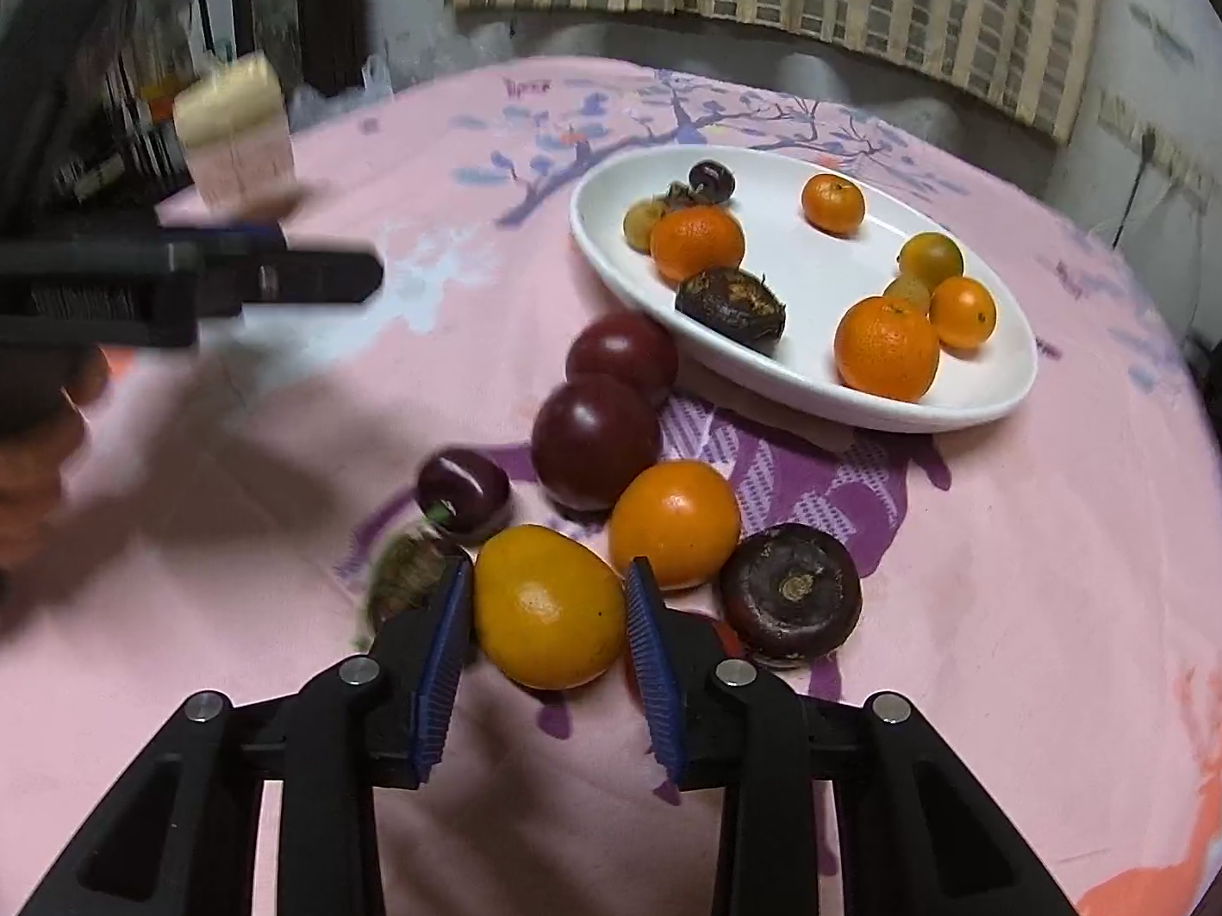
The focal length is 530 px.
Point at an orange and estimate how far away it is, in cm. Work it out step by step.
Pixel: (674, 523)
Edge pixels: (618, 499), (734, 548)
Span in pixels = sqrt((734 - 618)^2 + (548 - 499)^2) = 126 px
True span: about 3.4 cm
Distance = focal length * true span / span in pixels = 530 * 3.4 / 126 = 14.3 cm
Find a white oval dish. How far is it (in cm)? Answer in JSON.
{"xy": [804, 281], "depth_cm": 24.9}
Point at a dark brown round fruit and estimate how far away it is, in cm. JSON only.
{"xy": [792, 592], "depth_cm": 12.8}
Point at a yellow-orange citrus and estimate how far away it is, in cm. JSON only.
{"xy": [546, 605], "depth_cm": 11.4}
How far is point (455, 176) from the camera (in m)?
0.349
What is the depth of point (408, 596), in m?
0.132
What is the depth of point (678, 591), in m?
0.147
